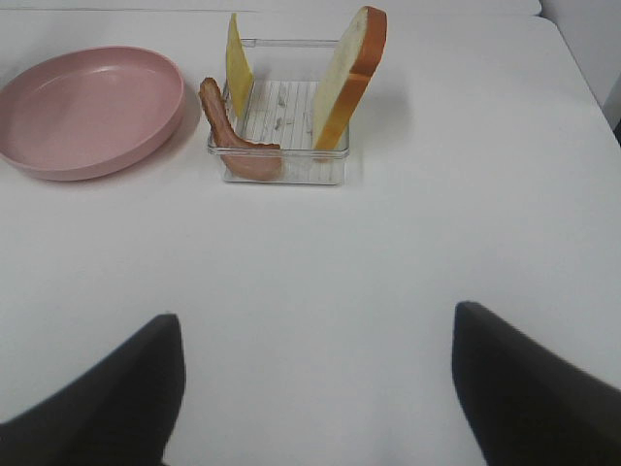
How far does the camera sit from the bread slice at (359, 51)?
41.3 cm
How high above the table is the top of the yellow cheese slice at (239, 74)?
7.8 cm
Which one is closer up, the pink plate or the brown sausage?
The brown sausage
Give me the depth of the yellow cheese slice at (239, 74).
53.7 cm
